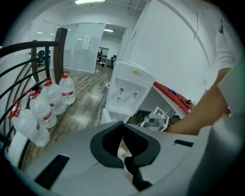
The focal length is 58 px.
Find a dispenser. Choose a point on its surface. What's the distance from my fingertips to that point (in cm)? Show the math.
Where the fingertips would meet: at (126, 124), depth ≈ 11.0 cm
Dispenser: at (128, 90), depth ≈ 42.2 cm
Ahead = object depth - fingertip depth = 42.2 - 11.0 = 31.2 cm
Right of the fingertips ≈ 3.8 cm
Down from the fingertips ≈ -10.8 cm
Distance = √(ahead² + right² + down²) = √(31.2² + 3.8² + (-10.8)²) = 33.2 cm
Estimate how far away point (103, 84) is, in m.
1.785
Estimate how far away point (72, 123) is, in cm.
61.0
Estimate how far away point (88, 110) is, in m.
0.888
